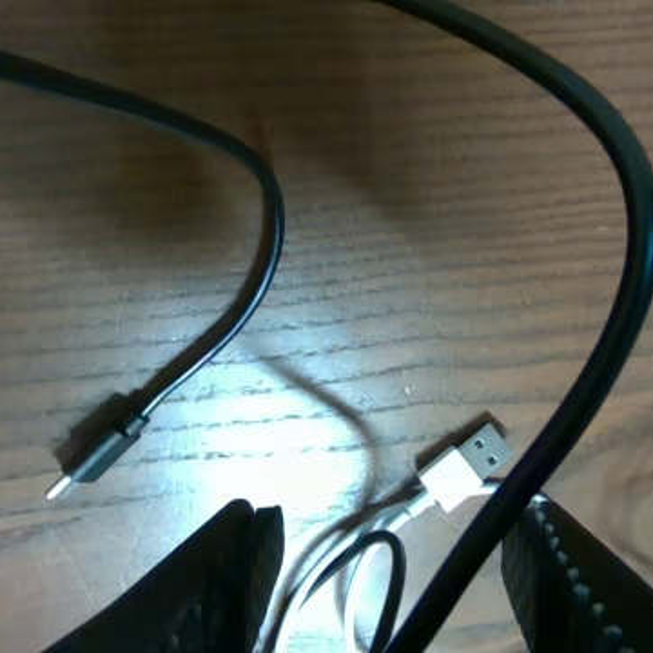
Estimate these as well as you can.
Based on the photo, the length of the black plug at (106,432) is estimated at 3 cm.
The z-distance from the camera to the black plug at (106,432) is 14 cm.
